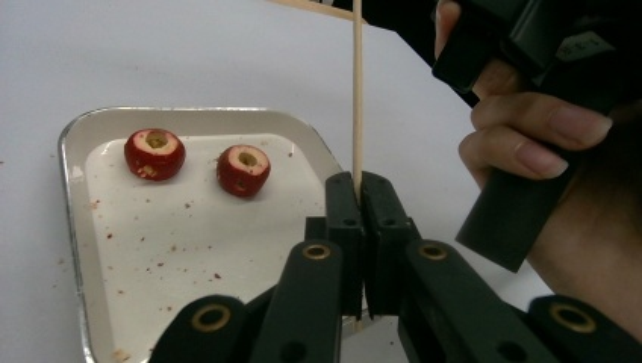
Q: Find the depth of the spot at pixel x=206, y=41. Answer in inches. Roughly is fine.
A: ~12 in
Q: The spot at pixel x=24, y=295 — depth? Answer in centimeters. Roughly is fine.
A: ~12 cm
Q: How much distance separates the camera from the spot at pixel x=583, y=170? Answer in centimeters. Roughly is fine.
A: ~13 cm
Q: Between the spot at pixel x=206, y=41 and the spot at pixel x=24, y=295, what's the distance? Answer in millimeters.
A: ~242 mm
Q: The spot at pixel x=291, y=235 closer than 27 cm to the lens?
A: Yes
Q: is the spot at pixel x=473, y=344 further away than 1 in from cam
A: Yes
